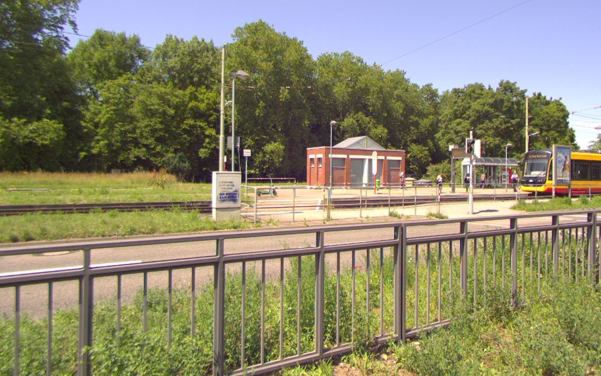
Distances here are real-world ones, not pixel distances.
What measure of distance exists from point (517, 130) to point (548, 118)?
29.5 feet

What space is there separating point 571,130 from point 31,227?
271 ft

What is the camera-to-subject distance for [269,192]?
23250 millimetres

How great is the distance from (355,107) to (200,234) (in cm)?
6494

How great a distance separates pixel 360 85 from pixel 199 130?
30825mm

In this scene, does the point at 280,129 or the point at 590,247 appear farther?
the point at 280,129

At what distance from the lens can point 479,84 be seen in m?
63.4

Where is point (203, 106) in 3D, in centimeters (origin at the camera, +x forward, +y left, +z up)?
(5073, 1202, 972)

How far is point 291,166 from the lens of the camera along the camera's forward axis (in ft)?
199

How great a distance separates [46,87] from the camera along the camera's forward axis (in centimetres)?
4354

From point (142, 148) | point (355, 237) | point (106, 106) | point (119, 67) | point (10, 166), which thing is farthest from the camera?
point (119, 67)

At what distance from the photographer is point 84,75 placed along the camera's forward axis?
62.4 m

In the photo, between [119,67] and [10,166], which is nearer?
[10,166]

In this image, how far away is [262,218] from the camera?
11974 mm

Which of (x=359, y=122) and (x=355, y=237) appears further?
(x=359, y=122)

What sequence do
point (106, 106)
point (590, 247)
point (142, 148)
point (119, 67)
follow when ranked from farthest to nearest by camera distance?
1. point (119, 67)
2. point (106, 106)
3. point (142, 148)
4. point (590, 247)

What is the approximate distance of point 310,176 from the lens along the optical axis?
3449 cm

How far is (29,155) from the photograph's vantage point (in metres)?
38.5

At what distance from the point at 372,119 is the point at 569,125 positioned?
36.3m

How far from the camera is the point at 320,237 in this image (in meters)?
9.66

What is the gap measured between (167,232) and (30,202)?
986 cm

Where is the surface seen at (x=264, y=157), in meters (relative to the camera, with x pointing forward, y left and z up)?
(56.32, 4.94, 4.05)

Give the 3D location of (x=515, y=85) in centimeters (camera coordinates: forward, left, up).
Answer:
(6017, -3305, 1511)
